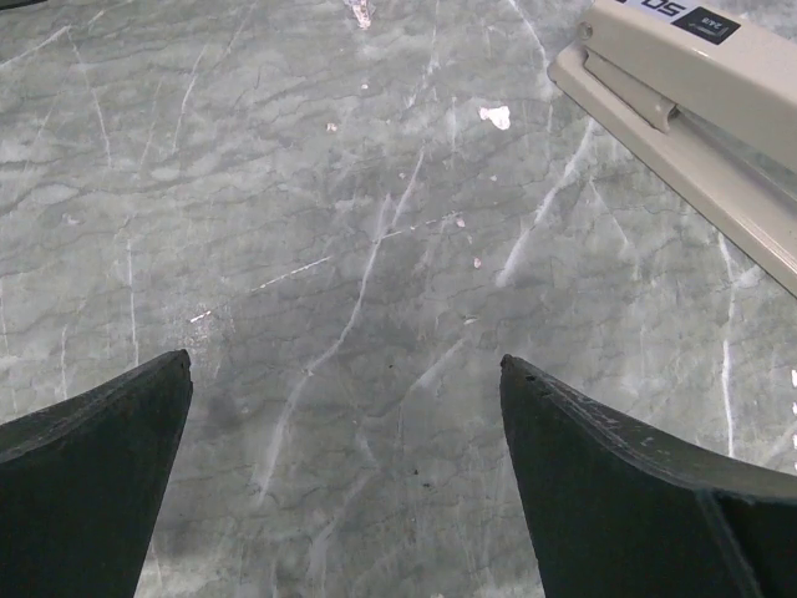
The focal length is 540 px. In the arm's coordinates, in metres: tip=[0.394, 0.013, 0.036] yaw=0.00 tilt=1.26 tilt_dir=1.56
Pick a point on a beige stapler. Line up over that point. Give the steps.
Beige stapler: at (664, 59)
Where the gripper would land: (344, 384)
Error right in the picture ≈ 0.103 m
Error up in the picture ≈ 0.101 m
Picture right, in the arm's axes = (cos(yaw), sin(yaw)) = (cos(0.00), sin(0.00)) = (1.000, 0.000)
Picture up, in the arm's axes = (-sin(yaw), cos(yaw)) = (0.000, 1.000)
Move = error right * picture right + error up * picture up = 0.103 * (1.000, 0.000) + 0.101 * (0.000, 1.000) = (0.103, 0.101) m
Goal = tip + move = (0.394, 0.013) + (0.103, 0.101) = (0.497, 0.114) m
Length of the move = sqrt(0.103^2 + 0.101^2) = 0.144 m
Already lined up (within 0.02 m)? 0.144 >= 0.02, so no
